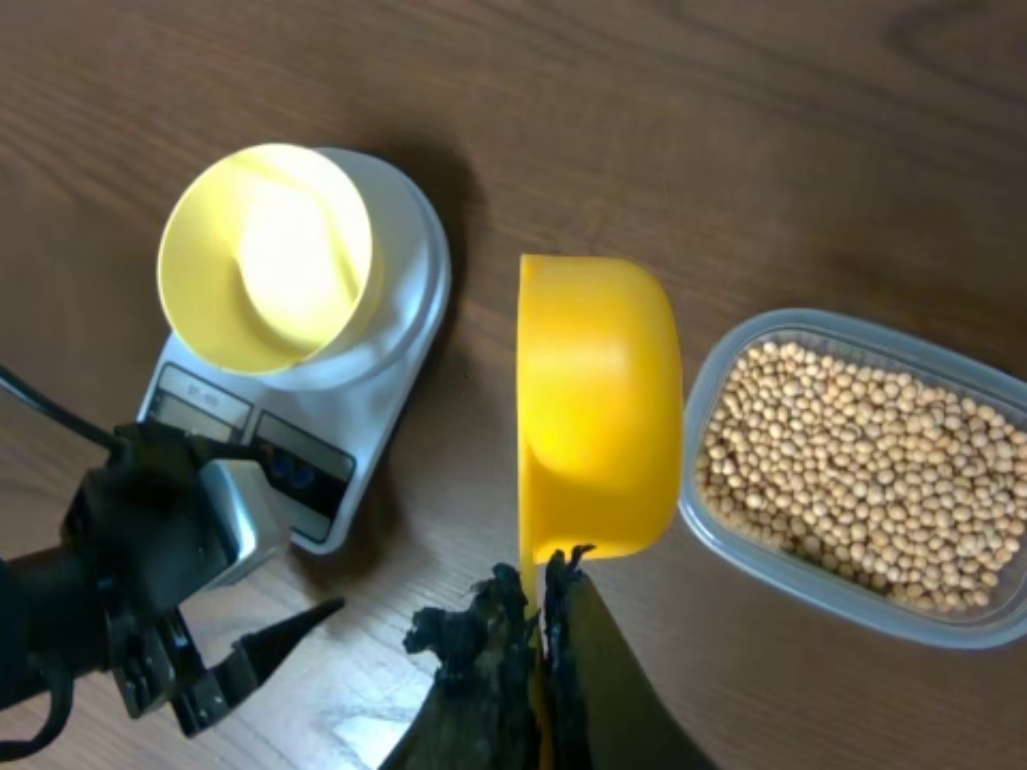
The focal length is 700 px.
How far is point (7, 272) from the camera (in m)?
0.478
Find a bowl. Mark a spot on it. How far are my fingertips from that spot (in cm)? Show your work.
Where the fingertips would meet: at (514, 636), depth: about 9.5 cm
Bowl: at (848, 339), depth: about 30.9 cm
Ahead = object depth - fingertip depth = 30.9 - 9.5 = 21.4 cm
Right of the fingertips: about 14.9 cm
Down from the fingertips: about -5.4 cm
Distance = sqrt(ahead^2 + right^2 + down^2) = sqrt(21.4^2 + 14.9^2 + (-5.4)^2) = 26.6 cm
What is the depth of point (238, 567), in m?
0.270
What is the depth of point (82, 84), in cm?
48.6
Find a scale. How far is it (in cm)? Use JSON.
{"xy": [315, 409], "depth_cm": 39.7}
